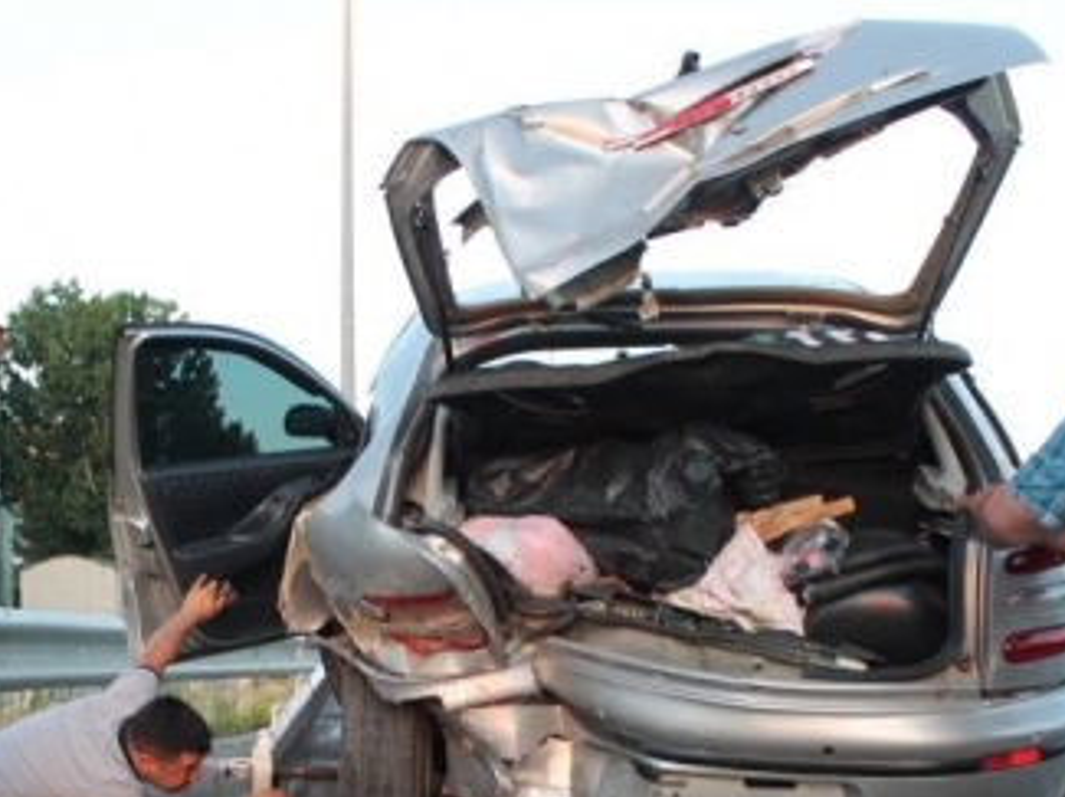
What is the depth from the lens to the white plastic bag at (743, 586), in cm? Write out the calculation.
Edges: (664, 600), (797, 600)
True size across the view ≈ 30.4 cm
Size in the image = 797 − 664 = 133 px
Focal length ≈ 1860 px
Distance from the camera = focal length × true size / size in the image = 1860 × 30.4 / 133 = 425.1 cm
